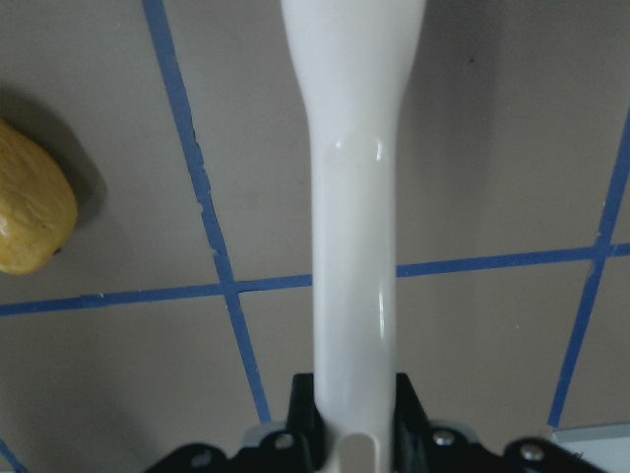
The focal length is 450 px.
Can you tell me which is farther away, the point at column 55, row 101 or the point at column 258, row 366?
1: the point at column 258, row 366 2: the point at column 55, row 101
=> 1
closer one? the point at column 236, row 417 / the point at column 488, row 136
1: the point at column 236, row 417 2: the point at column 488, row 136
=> 2
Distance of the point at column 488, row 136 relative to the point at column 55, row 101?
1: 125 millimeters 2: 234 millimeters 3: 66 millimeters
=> 2
